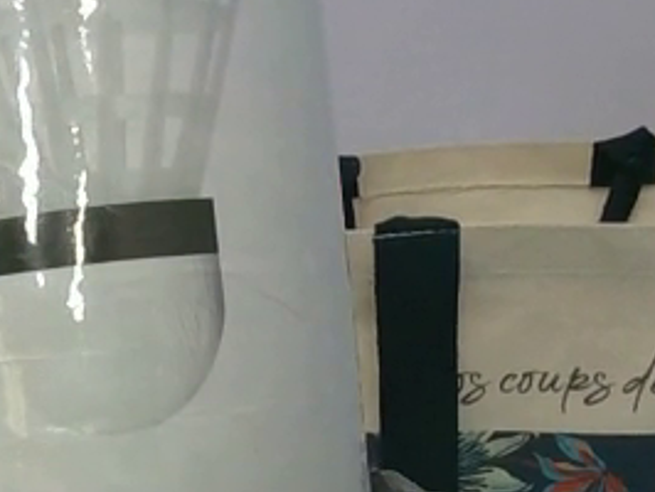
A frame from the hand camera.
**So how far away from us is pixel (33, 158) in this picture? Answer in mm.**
101 mm

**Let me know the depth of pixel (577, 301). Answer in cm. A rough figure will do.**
46 cm

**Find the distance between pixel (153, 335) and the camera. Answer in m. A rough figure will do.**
0.10 m

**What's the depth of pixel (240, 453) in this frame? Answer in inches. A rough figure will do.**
4 in

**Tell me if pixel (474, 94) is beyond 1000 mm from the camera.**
no

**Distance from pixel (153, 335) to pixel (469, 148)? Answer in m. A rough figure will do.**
0.54 m

